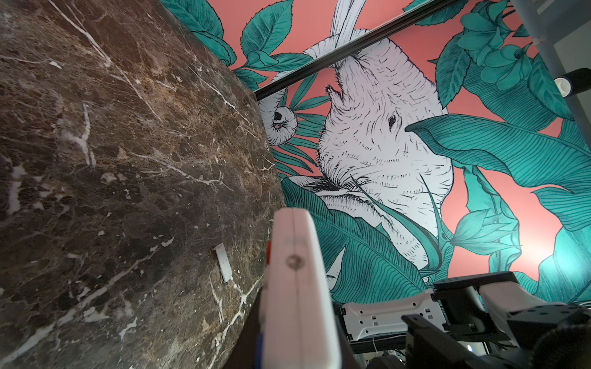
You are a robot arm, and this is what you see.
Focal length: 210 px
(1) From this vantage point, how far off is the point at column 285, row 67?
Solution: 84.2 cm
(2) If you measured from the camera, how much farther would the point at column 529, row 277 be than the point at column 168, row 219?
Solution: 35.7 cm
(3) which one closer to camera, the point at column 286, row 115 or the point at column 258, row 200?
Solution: The point at column 258, row 200
